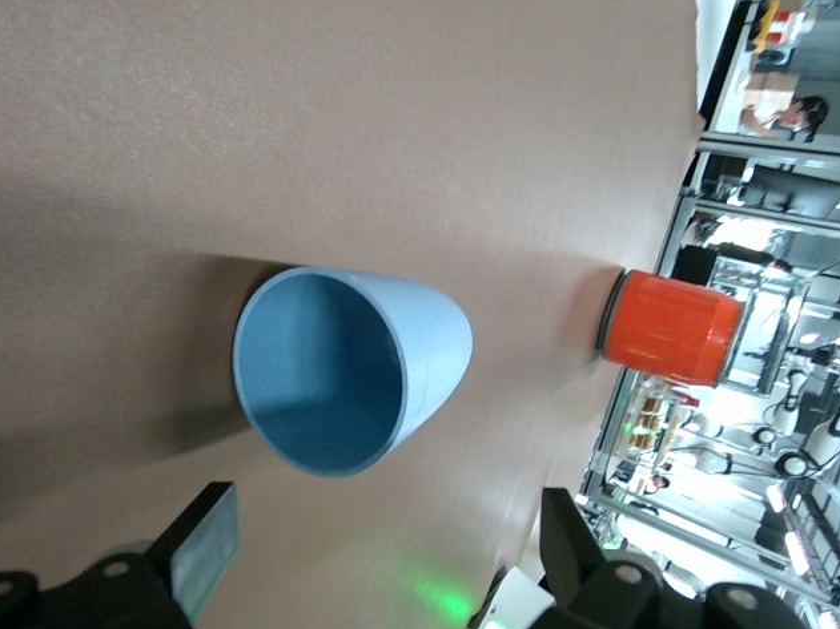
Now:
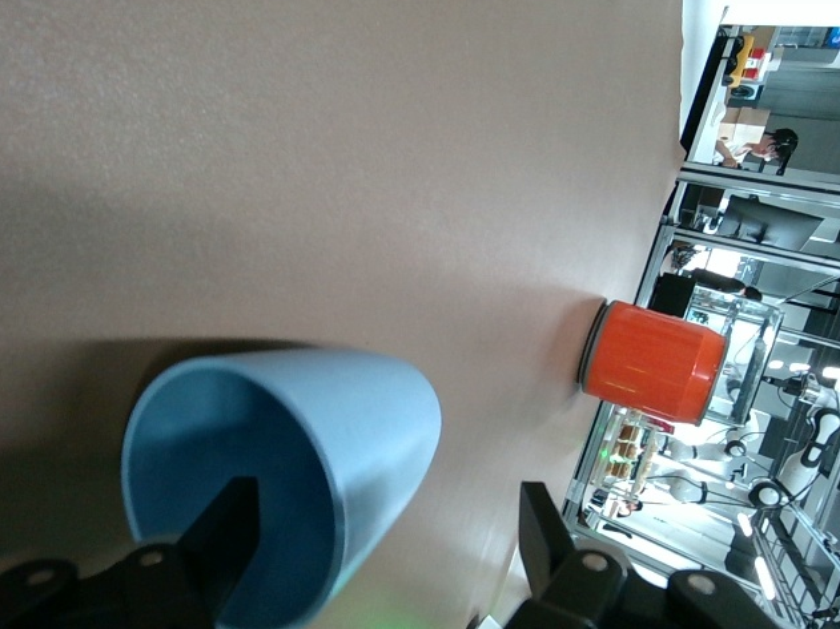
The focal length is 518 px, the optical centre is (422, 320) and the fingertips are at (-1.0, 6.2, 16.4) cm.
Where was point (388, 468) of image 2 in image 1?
[432, 371]
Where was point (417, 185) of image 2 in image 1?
[444, 157]
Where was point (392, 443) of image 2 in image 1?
[438, 352]
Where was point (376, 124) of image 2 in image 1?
[410, 106]
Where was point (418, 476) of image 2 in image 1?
[448, 391]
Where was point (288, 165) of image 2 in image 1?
[344, 141]
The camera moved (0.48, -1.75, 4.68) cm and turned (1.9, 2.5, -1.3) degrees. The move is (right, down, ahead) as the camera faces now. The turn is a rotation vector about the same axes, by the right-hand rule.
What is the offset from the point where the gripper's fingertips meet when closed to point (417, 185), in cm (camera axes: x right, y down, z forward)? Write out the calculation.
In image 1: (444, 157)
Lens distortion: small
With the camera's turn undone = (444, 157) rotated by (-1.9, -2.5, 1.3) degrees = (425, 176)
Parallax in y = 176 - 185 = -9 px, too small to triangulate
Depth by eye ≈ 26.2 cm
Right of the camera = (x - centre x) × depth / focal length = (417 - 422) × 26.2 / 518 = -0.3 cm
Down from the camera = (y - centre y) × depth / focal length = (185 - 320) × 26.2 / 518 = -6.8 cm
From the fingertips = (right, down, depth) - fingertips = (-0.3, -6.8, 26.2) - (-1.0, 6.2, 16.4) = (0.7, -13.0, 9.8) cm
Would closing now pinch that exact spot? no
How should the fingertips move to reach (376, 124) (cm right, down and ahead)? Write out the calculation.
In image 1: (410, 106)
Lens distortion: small, but the point shifts too little to triangulate reliably
Depth by eye ≈ 21.9 cm
Right of the camera = (x - centre x) × depth / focal length = (376 - 422) × 21.9 / 518 = -1.9 cm
Down from the camera = (y - centre y) × depth / focal length = (124 - 320) × 21.9 / 518 = -8.3 cm
From the fingertips = (right, down, depth) - fingertips = (-1.9, -8.3, 21.9) - (-1.0, 6.2, 16.4) = (-0.9, -14.5, 5.5) cm
Would closing now pinch that exact spot? no
